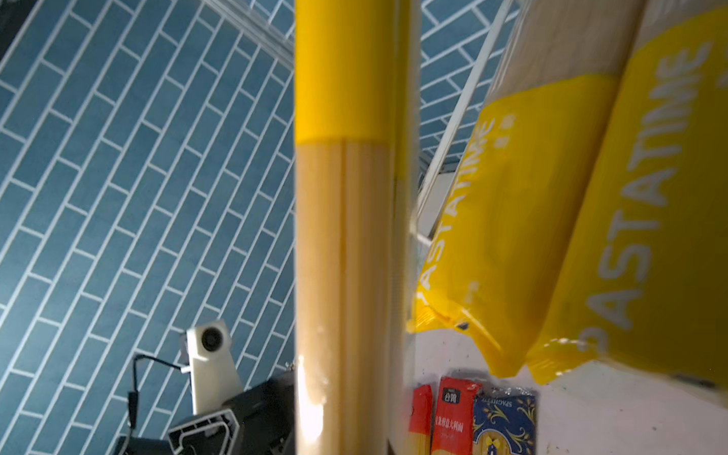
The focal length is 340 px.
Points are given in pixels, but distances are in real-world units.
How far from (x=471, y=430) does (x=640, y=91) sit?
1.524 feet

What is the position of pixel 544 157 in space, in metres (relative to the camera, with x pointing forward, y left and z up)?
(0.195, -0.095, 0.034)

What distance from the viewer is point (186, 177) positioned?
0.651 m

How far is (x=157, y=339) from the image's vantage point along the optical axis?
633 millimetres

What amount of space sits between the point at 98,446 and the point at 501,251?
79.6cm

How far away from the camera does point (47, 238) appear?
1.767 ft

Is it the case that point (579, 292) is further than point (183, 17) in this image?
No

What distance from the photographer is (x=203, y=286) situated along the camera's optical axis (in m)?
0.673

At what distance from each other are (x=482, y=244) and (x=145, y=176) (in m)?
0.641

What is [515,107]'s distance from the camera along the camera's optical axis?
0.228 metres

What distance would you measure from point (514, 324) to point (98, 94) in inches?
28.33

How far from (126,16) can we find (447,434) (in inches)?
33.44

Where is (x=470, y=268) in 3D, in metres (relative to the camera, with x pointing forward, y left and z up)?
(0.188, -0.056, -0.021)

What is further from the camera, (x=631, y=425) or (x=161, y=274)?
(x=161, y=274)

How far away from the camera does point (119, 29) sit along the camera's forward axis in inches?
23.12

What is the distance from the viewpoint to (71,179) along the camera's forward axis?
1.817ft

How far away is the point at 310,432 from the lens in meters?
0.048

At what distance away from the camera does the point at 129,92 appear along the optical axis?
59.7 centimetres

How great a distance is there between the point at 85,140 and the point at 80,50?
142mm

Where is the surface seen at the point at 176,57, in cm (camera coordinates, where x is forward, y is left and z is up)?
(63.6, 35.6, 29.9)

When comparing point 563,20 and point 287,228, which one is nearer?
point 563,20

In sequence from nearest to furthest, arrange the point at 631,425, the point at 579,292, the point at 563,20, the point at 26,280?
the point at 579,292, the point at 563,20, the point at 631,425, the point at 26,280

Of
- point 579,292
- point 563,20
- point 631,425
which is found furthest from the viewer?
point 631,425
